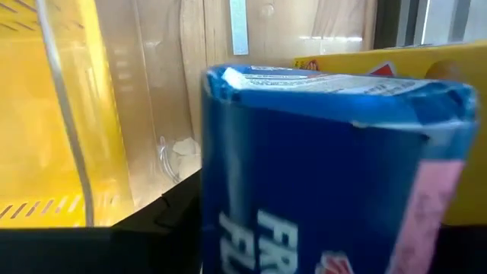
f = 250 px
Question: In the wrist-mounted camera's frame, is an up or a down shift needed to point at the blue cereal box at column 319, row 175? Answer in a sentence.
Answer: To aim directly at the blue cereal box at column 319, row 175, the end effector must shift, in its own camera frame, up.

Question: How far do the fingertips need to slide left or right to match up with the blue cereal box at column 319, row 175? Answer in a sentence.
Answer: In the left-right direction, the blue cereal box at column 319, row 175 is displaced from the claw by 4 mm to the right.

